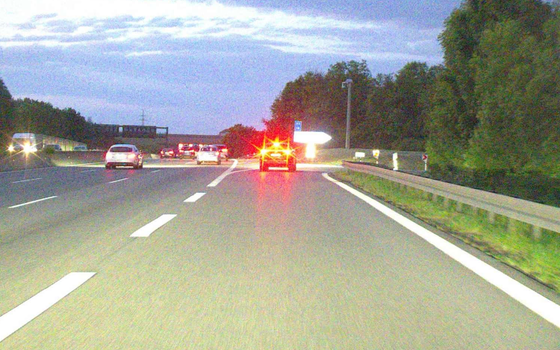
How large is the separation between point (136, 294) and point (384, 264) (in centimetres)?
407

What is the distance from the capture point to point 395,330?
1029 cm

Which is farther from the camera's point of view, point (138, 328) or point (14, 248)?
point (14, 248)

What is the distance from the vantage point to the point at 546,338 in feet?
32.2

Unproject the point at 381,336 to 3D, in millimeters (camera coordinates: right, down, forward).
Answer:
(793, 1252, 9982)

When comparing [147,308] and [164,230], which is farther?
[164,230]

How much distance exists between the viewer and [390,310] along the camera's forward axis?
11.4 metres

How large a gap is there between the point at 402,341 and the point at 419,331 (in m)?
0.48

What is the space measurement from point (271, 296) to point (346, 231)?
30.3ft

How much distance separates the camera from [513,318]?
1092 centimetres

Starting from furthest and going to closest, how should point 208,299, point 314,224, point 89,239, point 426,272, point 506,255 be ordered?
point 314,224 → point 89,239 → point 506,255 → point 426,272 → point 208,299

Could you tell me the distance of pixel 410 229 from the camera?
22066mm

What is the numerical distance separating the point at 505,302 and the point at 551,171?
72.0ft

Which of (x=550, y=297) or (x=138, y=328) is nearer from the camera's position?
(x=138, y=328)

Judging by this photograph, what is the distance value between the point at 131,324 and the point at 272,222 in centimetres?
1325

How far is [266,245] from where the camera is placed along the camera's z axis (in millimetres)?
18453

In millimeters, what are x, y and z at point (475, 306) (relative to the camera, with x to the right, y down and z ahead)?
(1796, 1204, 11746)

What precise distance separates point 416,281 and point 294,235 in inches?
272

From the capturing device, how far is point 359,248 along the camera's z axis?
714 inches

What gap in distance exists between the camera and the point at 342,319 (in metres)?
11.0

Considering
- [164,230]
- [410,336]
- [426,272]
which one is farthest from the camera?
[164,230]

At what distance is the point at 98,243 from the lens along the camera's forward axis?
19008mm

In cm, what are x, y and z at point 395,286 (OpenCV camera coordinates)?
(122, 117, 1351)
